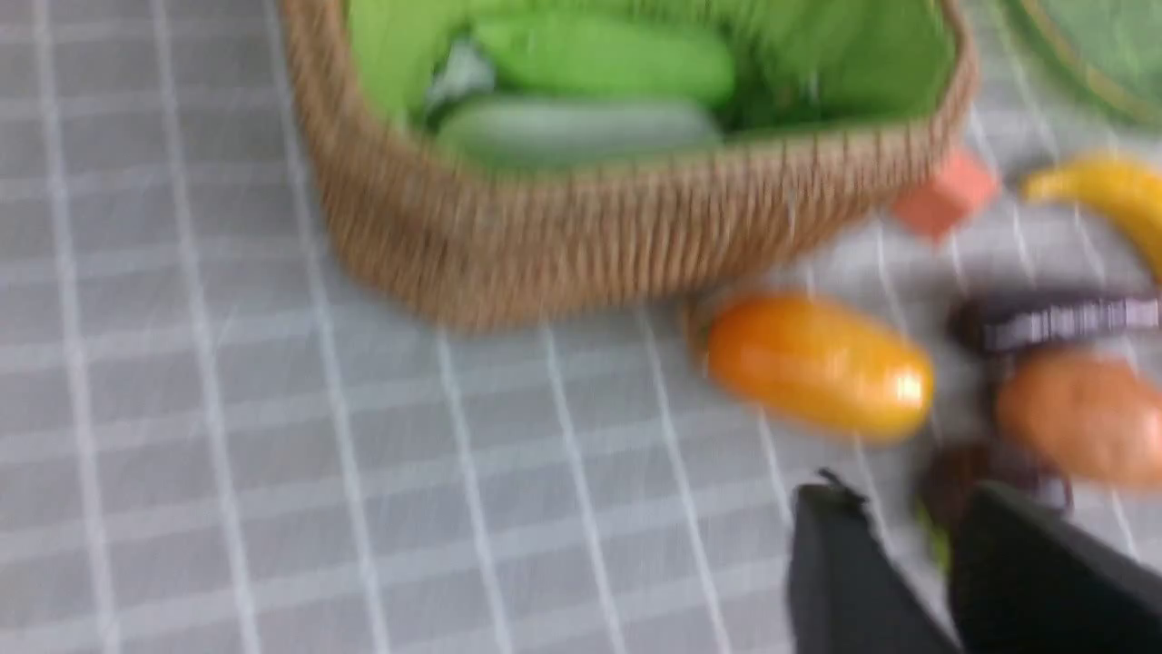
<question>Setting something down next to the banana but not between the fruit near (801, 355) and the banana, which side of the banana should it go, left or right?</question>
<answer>right</answer>
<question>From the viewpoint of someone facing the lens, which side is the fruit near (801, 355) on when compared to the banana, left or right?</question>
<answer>right</answer>
